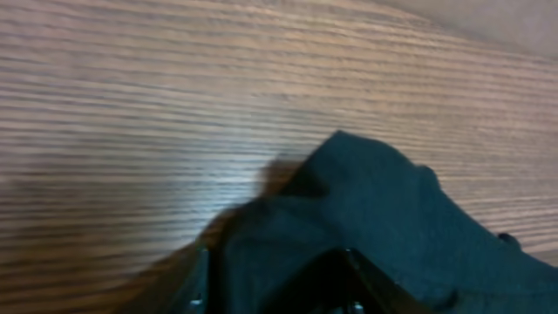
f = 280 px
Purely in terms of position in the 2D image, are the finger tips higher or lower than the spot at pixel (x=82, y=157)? lower
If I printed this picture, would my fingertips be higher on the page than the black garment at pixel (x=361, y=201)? no
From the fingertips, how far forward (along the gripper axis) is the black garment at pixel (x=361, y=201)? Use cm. about 3.1 cm
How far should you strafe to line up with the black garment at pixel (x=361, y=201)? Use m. 0.036 m to the right
